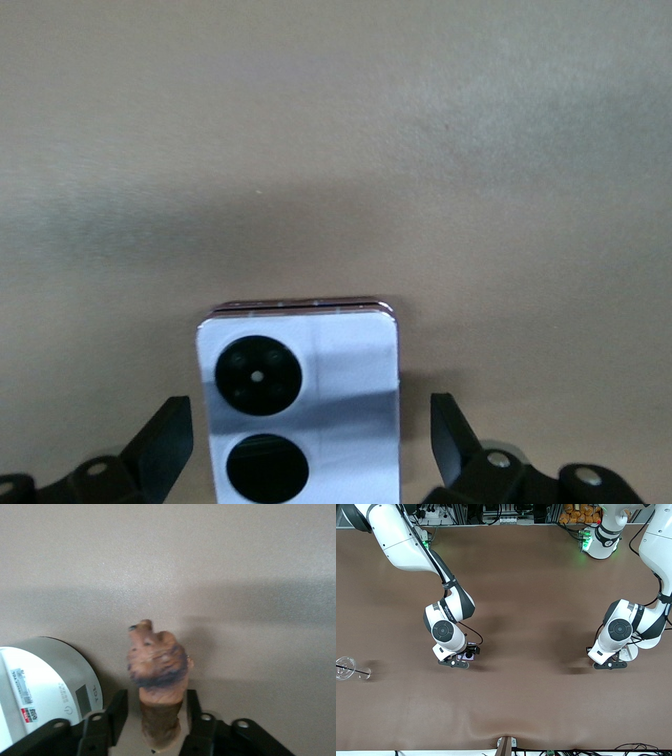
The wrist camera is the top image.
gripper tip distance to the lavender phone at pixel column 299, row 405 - 2 centimeters.
